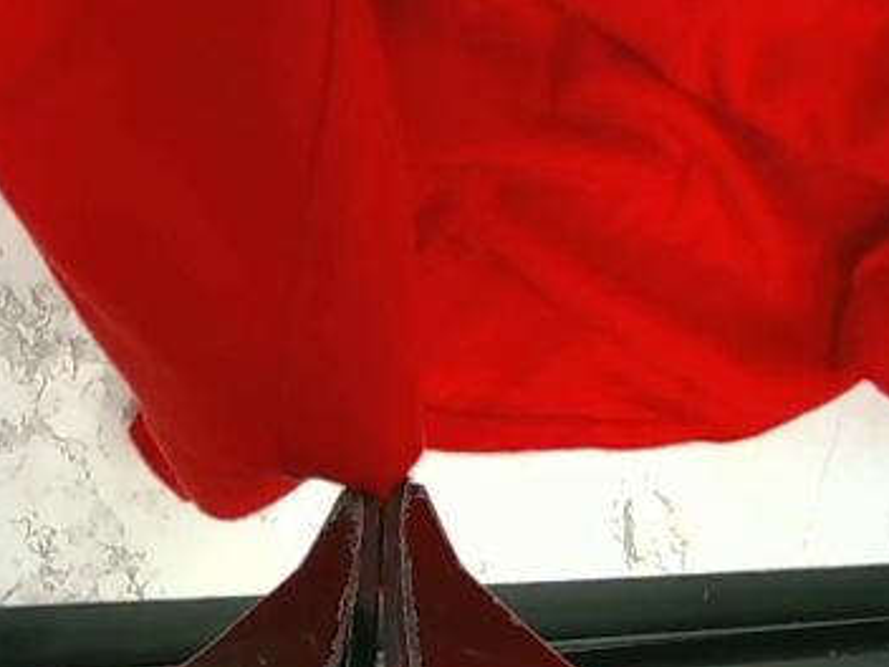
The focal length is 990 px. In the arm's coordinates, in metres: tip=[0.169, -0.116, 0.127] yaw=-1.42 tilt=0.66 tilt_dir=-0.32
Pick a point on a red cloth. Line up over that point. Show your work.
Red cloth: at (471, 109)
Where the gripper would land: (278, 383)
Gap right in the image ≈ 0.059 m
Gap up in the image ≈ 0.054 m
Image right, in the arm's axes = (cos(yaw), sin(yaw)) = (cos(-1.42), sin(-1.42)) = (0.150, -0.989)
Image up, in the arm's axes = (-sin(yaw), cos(yaw)) = (0.989, 0.150)
Move = gap right · image right + gap up · image up = 0.059 · (0.150, -0.989) + 0.054 · (0.989, 0.150) = (0.062, -0.050) m
Goal = tip + move = (0.169, -0.116) + (0.062, -0.050) = (0.231, -0.166) m
Length of the move = √(0.062² + (-0.050)²) = 0.080 m
Lined up before moving (within 0.02 m)? 0.080 ≥ 0.02, so no
